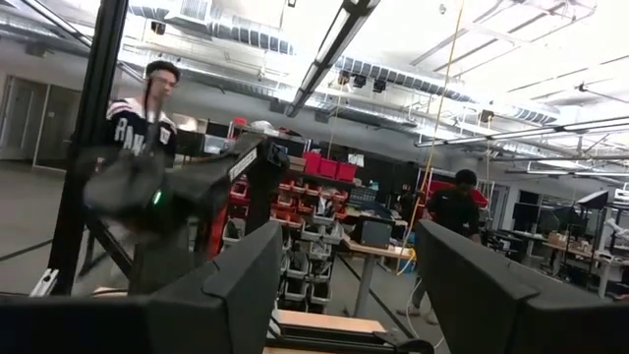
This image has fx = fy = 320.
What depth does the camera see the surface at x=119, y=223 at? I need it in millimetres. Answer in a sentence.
The surface at x=119, y=223 sits 291 millimetres from the camera.
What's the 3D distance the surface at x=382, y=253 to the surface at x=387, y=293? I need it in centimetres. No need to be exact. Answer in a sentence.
From the surface at x=382, y=253 to the surface at x=387, y=293 it is 150 centimetres.
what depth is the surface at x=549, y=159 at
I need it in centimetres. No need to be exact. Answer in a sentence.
The depth of the surface at x=549, y=159 is 516 centimetres.
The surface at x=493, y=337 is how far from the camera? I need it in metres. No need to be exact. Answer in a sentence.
The surface at x=493, y=337 is at a depth of 0.07 metres.
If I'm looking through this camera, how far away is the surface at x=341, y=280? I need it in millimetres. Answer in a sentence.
From the lens, the surface at x=341, y=280 is about 3781 millimetres away.
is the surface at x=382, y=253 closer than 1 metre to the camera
no
